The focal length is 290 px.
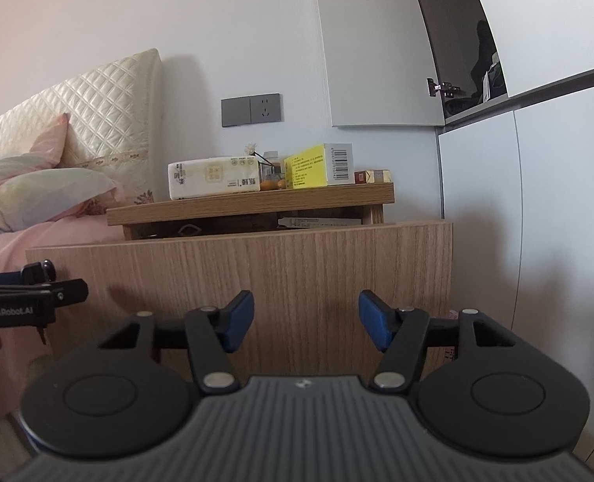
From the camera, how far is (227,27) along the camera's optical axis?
0.72 meters

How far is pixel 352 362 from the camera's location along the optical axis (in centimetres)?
18.1

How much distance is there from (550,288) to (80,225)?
88.6 cm

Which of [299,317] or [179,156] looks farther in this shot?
[179,156]

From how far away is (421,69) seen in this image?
0.72 m

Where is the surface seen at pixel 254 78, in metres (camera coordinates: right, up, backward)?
(-0.127, 0.475, -0.758)

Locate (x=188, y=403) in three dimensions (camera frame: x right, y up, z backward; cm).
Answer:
(-2.2, -3.3, -5.0)

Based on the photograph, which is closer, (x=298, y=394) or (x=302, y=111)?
(x=298, y=394)

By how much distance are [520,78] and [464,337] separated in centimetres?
58.3

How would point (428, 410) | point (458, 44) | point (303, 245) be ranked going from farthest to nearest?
point (458, 44), point (303, 245), point (428, 410)

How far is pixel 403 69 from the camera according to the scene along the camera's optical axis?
2.384ft

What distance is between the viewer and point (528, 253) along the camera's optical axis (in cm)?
44.9

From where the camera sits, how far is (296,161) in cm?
42.4

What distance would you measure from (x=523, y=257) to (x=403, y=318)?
22.55 inches

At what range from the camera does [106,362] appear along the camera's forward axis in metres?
0.06

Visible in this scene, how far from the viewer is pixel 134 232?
1.333 feet

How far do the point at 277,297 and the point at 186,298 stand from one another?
0.215 ft
